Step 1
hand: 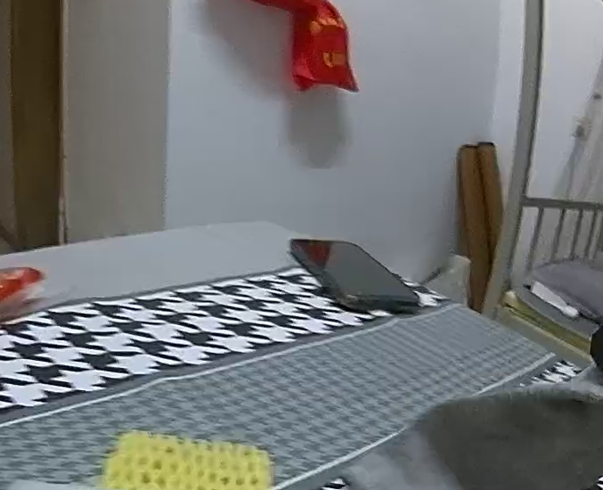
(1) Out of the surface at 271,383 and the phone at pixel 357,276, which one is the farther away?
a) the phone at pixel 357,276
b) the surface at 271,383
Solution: a)
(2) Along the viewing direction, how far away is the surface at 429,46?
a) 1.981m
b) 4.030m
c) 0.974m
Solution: a)
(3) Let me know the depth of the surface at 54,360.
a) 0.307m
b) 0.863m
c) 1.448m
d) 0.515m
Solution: a)
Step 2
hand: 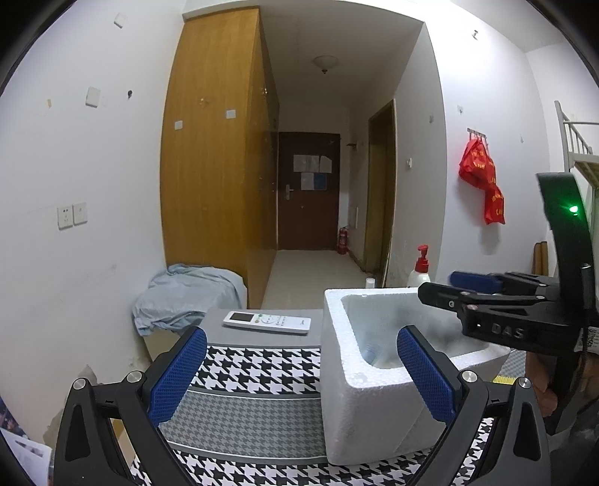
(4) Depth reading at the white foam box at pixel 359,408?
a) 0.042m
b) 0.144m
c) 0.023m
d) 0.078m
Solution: b)
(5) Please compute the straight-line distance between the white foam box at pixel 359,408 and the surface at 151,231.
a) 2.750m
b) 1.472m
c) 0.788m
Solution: b)
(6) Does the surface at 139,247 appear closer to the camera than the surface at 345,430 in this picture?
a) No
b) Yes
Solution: a)
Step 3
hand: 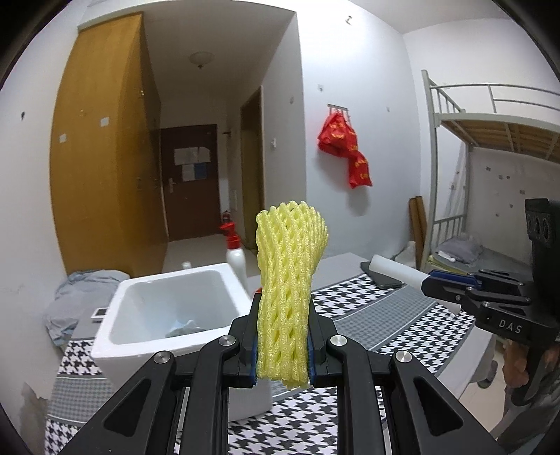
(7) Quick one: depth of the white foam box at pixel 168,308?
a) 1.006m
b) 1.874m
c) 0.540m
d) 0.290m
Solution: d)
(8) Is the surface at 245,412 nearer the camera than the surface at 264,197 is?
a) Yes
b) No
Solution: a)
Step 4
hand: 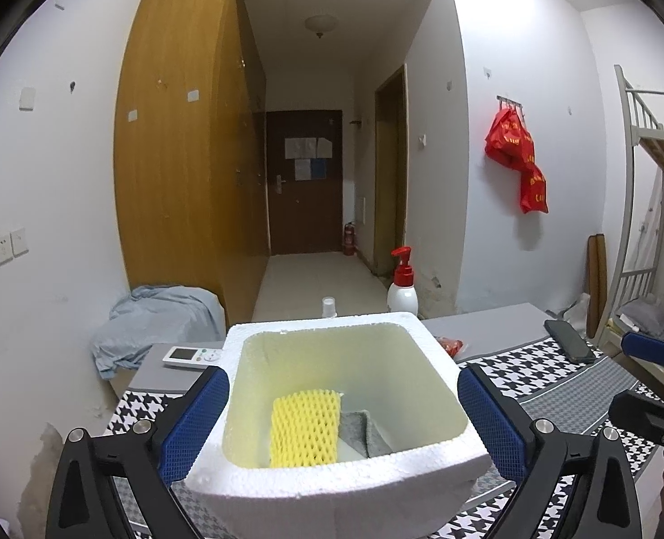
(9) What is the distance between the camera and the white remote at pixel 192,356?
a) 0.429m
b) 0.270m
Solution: a)
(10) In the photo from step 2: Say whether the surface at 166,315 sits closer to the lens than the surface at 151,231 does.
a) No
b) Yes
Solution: b)
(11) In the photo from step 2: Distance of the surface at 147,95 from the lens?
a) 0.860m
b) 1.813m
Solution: a)
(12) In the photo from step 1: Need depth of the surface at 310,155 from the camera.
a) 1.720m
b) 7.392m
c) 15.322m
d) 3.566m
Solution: a)
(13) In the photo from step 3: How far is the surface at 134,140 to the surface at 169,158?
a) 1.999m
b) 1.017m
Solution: a)
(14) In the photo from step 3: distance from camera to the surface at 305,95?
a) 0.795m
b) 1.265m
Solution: b)
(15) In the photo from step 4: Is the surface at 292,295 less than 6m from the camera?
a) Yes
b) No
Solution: a)
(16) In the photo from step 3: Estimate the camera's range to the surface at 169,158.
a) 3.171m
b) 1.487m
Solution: a)
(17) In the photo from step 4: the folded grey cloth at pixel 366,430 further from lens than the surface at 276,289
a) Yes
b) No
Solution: b)
